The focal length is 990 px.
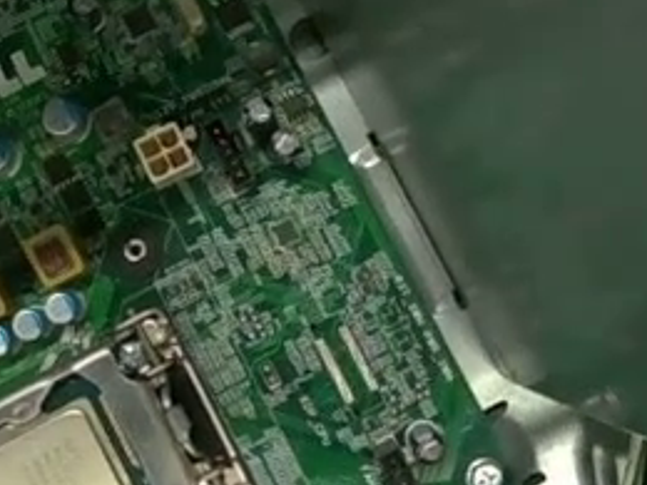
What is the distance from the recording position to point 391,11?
15.3 cm

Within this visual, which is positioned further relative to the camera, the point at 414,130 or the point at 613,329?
the point at 414,130

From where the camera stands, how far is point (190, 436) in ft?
0.67

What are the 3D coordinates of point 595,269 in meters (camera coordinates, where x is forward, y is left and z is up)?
(0.123, -0.033, -0.003)

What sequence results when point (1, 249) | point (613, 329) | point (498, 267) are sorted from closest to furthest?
point (613, 329), point (498, 267), point (1, 249)

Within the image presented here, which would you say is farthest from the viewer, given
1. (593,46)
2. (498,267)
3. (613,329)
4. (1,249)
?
(1,249)

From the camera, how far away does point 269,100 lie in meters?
0.20

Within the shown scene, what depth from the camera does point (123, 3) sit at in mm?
211

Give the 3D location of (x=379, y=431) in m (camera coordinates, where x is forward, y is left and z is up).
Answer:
(0.211, -0.012, -0.039)

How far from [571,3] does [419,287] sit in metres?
0.13

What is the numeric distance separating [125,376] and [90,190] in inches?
1.58

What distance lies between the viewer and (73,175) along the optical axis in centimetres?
20.8

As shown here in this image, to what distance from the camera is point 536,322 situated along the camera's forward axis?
0.17m

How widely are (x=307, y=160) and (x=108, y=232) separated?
0.148ft

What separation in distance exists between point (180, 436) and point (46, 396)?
0.03 m

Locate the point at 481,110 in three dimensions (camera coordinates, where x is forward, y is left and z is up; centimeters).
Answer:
(13.5, -2.2, 1.8)

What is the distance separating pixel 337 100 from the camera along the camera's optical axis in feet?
0.72

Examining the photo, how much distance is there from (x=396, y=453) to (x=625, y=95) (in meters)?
0.12

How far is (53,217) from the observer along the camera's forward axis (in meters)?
0.21

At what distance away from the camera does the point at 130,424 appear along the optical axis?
0.20m

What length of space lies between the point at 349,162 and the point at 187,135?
0.04 meters

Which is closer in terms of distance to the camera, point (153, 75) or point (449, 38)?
point (449, 38)

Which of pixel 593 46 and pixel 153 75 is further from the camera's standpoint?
pixel 153 75
